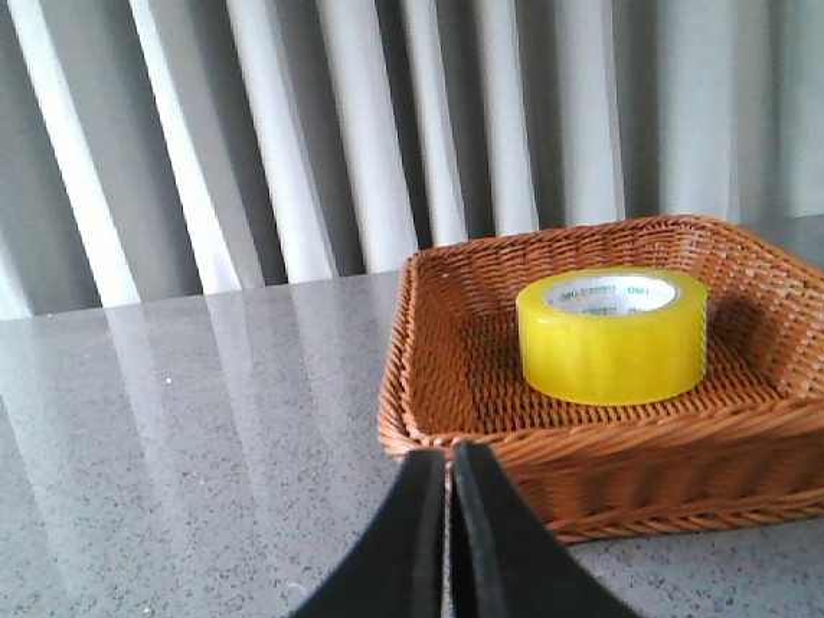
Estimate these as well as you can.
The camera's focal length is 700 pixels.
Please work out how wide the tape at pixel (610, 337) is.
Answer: 10.7 cm wide.
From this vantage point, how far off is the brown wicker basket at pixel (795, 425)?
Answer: Approximately 26.2 cm.
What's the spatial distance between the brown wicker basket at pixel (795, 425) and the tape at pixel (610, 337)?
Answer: About 13.0 cm.
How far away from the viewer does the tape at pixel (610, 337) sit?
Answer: Somewhere near 38.2 cm.
